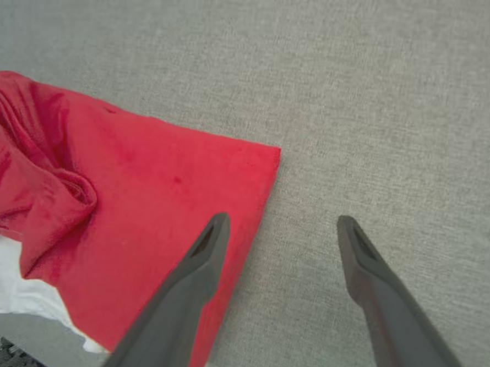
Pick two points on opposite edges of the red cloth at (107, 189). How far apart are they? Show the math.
True span ≈ 13.3 cm
Edges: (66, 306), (134, 114)
Span in the image = sqrt((134 - 66)^2 + (306 - 114)^2) = 204 px
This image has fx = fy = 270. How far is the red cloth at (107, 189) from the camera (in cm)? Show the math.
Depth = focal length * true span / span in the image = 270 * 13.3 / 204 = 17.6 cm
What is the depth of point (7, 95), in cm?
16.4
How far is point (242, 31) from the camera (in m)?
0.185
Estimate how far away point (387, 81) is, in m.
0.160
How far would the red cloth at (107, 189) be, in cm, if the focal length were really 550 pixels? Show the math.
Depth = focal length * true span / span in the image = 550 * 13.3 / 204 = 35.9 cm
